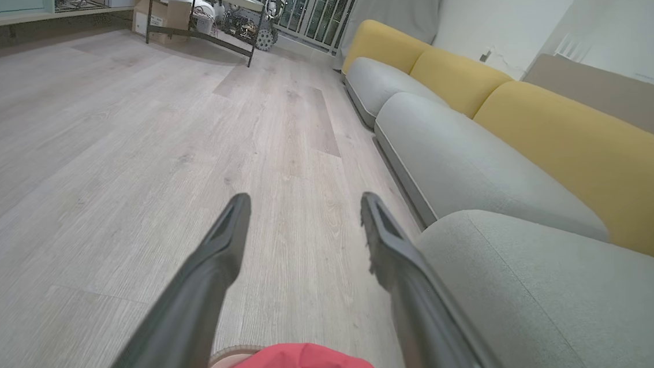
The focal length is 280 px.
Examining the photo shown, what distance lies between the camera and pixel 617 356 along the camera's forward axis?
400 mm

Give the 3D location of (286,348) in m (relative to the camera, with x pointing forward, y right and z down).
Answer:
(0.425, -0.061, 0.243)

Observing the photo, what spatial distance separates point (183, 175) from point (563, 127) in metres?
1.626

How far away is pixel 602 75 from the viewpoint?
57.25 inches

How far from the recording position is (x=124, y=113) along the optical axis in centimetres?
103.0

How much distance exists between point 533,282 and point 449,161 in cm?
66.7

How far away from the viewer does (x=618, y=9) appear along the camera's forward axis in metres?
1.697

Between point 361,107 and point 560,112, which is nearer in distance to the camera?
point 560,112

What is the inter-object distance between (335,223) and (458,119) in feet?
3.101

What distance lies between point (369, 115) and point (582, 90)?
1.196 meters

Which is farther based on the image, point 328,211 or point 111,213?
point 328,211

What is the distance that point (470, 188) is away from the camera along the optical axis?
96.7cm

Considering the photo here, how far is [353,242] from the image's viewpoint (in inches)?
37.42

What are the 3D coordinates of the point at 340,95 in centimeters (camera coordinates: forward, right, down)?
(250.1, 12.2, -79.8)

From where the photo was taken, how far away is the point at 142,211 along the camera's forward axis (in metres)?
0.716

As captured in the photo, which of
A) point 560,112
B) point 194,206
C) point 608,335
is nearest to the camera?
point 608,335

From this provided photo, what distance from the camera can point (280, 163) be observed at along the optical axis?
1172 millimetres

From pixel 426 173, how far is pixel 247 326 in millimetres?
899

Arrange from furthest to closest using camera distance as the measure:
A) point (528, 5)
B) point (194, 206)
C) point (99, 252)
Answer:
point (528, 5)
point (194, 206)
point (99, 252)

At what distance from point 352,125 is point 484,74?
0.932m

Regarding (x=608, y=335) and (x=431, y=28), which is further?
(x=431, y=28)

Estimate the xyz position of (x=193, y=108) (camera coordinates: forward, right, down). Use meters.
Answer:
(1.273, -0.624, -0.351)

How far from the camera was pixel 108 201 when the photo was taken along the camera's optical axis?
0.698m
